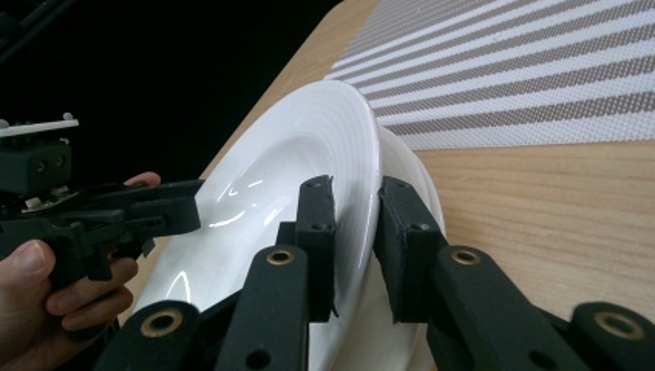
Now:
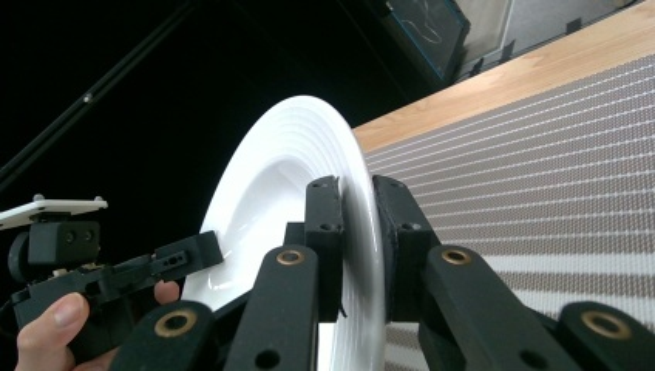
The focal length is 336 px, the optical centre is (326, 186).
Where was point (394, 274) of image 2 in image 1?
on the gripper
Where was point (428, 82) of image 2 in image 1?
out of view
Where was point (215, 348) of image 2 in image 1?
on the gripper
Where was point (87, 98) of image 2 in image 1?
out of view
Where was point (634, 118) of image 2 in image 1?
out of view
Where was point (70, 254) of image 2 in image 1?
moved
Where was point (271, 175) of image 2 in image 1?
moved
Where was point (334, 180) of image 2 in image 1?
moved
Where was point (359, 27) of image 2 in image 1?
out of view
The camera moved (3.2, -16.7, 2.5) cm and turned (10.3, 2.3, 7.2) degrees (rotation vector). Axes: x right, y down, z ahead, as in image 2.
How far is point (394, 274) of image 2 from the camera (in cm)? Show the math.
Match in image 1: it moves with the camera, so can't triangulate
Estimated depth ≈ 7.9 cm
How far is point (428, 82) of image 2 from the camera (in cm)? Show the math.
Match in image 1: out of view, so can't triangulate
Estimated depth ≈ 141.8 cm
